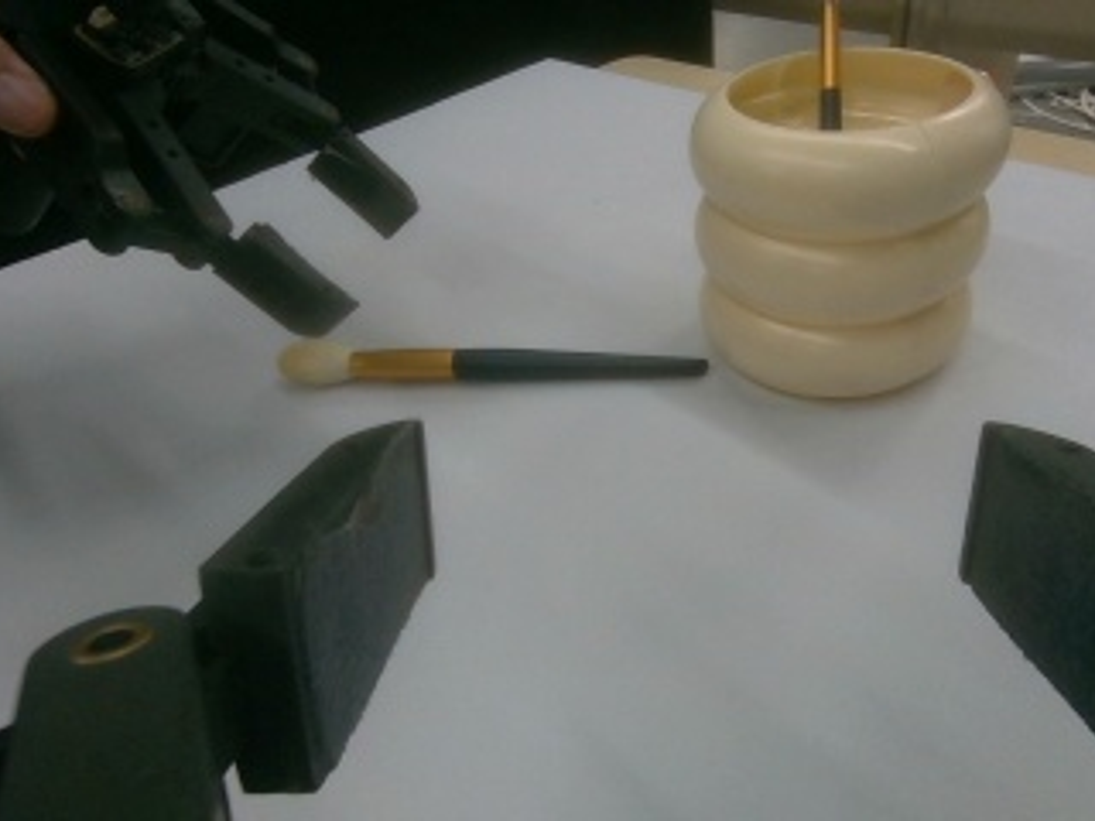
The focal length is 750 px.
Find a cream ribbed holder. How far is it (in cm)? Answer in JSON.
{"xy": [843, 213], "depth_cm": 22.3}
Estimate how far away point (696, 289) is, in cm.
34.5
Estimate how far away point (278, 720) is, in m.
0.066
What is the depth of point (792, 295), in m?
0.248
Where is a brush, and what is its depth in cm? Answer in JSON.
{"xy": [319, 360], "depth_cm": 31.1}
